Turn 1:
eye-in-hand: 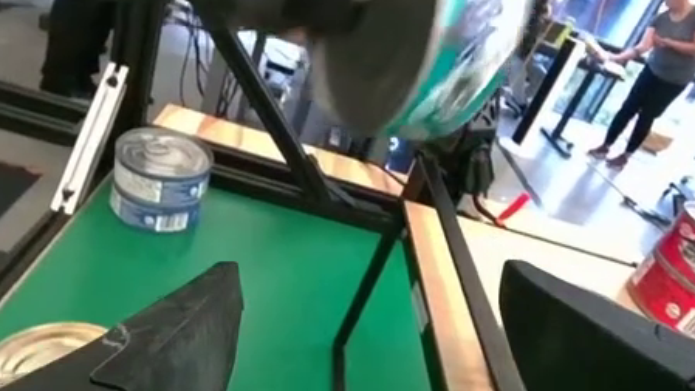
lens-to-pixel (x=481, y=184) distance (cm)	59.8
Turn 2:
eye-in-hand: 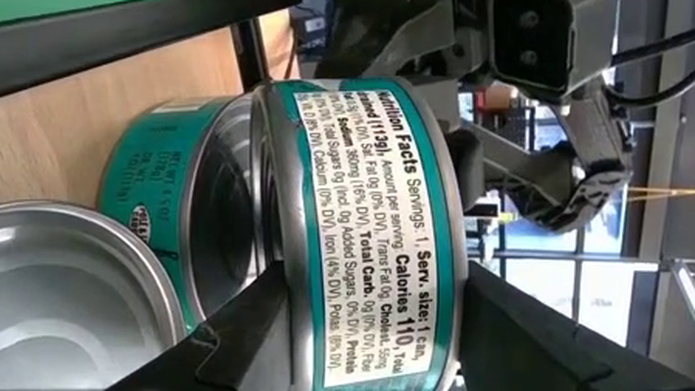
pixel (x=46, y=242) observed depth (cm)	9.0
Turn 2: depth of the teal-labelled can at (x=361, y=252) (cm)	9.3
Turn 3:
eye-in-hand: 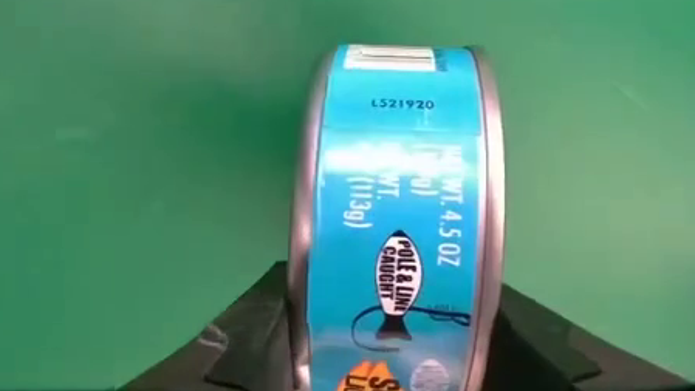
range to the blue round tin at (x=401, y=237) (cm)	8.1
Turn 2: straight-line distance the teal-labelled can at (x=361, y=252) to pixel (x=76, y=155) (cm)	9.4
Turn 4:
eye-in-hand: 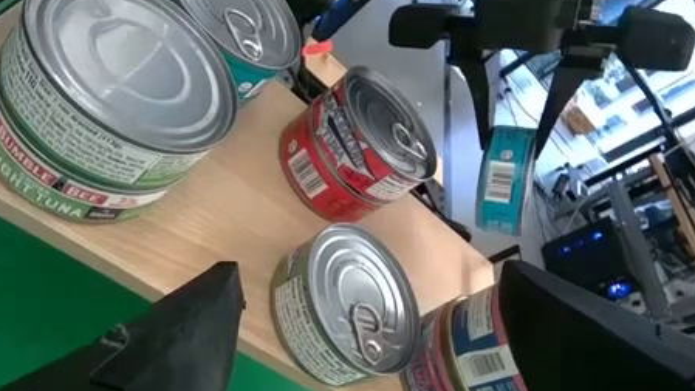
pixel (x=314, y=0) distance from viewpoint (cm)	53.6
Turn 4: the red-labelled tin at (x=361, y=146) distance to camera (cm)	29.2
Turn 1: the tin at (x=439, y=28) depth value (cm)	14.0
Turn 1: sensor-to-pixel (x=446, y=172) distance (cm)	57.8
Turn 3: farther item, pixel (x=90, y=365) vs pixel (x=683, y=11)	pixel (x=90, y=365)
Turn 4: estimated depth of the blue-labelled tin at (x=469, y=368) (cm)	27.7
